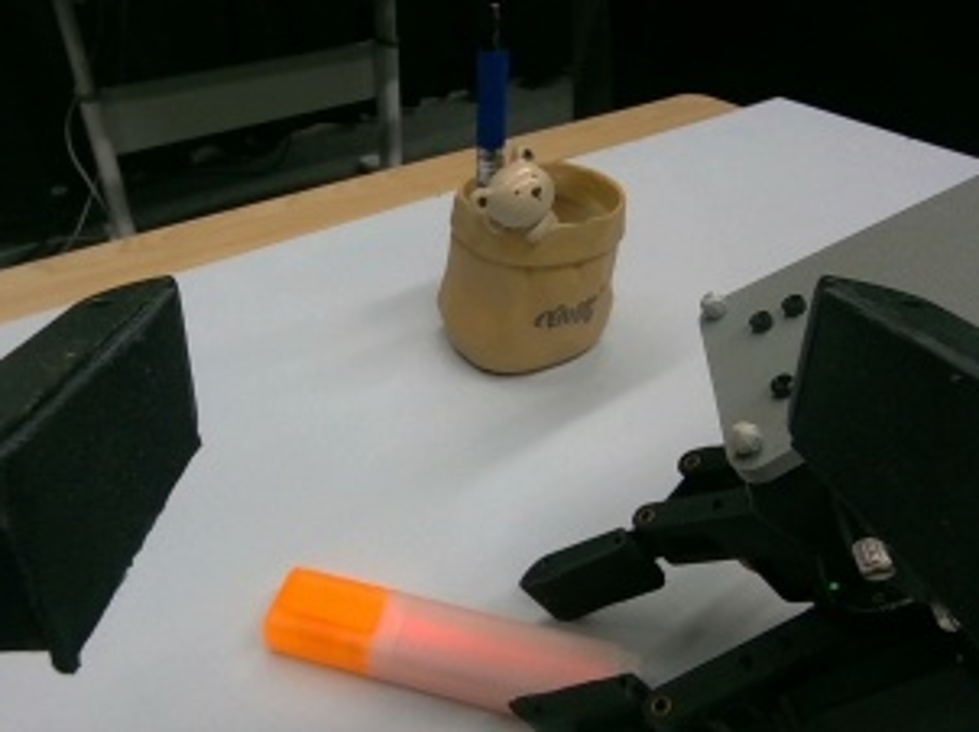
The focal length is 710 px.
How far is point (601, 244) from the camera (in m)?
0.309
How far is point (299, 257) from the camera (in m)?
0.429
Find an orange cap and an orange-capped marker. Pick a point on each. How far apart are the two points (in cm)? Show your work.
Orange cap: pixel (322, 620), depth ≈ 21.6 cm
Orange-capped marker: pixel (423, 642), depth ≈ 21.2 cm
Gap across the image ≈ 3.2 cm
Depth gap = 21.6 - 21.2 = 0.4 cm
Distance = sqrt(gap across the image^2 + depth gap^2) = sqrt(3.2^2 + 0.4^2) = 3.2 cm
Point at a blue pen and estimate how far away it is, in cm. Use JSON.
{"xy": [494, 59], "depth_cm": 26.5}
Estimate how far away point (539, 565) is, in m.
0.228
